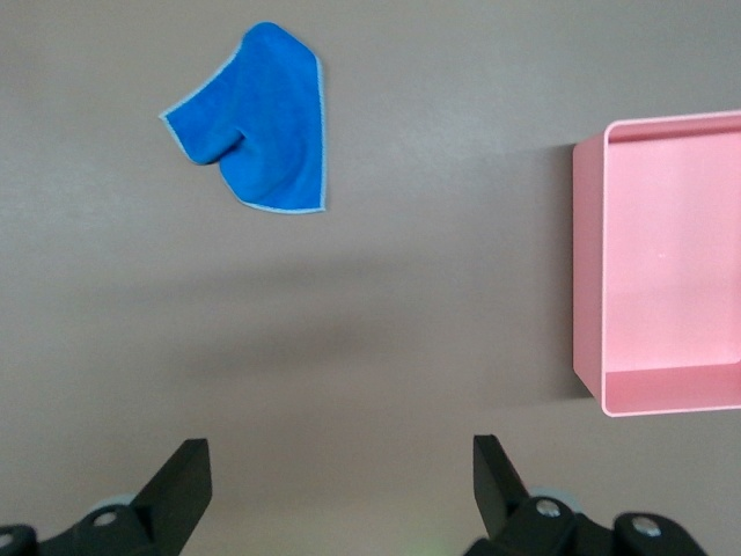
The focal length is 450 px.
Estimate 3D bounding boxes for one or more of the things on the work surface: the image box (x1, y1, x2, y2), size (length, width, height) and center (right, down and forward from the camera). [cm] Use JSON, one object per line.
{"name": "blue cloth", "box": [161, 22, 327, 213], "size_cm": [20.8, 19.3, 2.6], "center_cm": [-12.2, -17.8, 54.6]}

